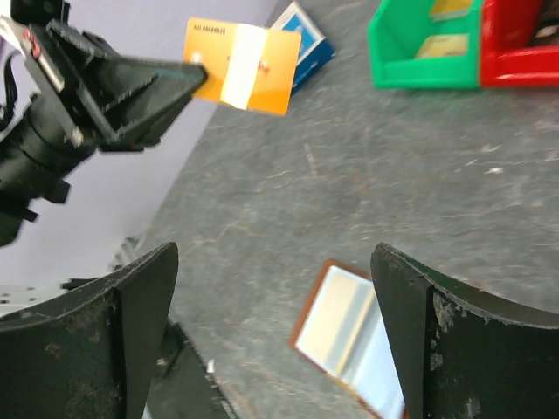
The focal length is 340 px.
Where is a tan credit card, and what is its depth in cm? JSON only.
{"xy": [249, 61], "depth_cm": 23.1}
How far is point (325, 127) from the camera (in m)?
0.481
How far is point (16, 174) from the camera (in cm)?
28.4
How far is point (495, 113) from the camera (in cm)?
32.0
